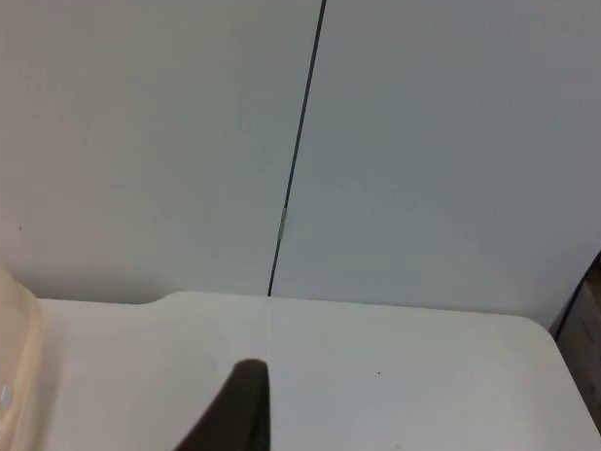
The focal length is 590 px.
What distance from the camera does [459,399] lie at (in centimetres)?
68.0

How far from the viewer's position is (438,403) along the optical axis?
2.199 feet

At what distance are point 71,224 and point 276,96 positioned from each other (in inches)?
11.04

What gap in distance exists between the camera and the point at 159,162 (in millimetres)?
620

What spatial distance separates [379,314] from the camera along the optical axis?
2.531ft

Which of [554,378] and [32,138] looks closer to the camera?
[32,138]

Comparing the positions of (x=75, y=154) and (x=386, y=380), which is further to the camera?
(x=386, y=380)

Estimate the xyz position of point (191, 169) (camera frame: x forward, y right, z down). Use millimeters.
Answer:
(628, -116, -59)

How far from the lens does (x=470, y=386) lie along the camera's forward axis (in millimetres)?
699

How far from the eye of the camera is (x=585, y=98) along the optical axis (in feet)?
1.955

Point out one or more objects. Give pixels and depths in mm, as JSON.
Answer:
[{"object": "grey partition wall", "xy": [422, 136], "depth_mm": 614}]

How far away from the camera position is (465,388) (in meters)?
0.695

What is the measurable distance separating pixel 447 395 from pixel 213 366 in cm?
27.0

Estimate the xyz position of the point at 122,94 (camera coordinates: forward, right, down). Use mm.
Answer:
(567, -169, -124)

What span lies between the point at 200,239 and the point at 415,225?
0.829 feet

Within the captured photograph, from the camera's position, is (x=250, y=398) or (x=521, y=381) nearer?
(x=250, y=398)

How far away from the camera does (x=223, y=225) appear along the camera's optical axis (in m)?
0.681

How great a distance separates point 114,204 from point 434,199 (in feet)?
1.168
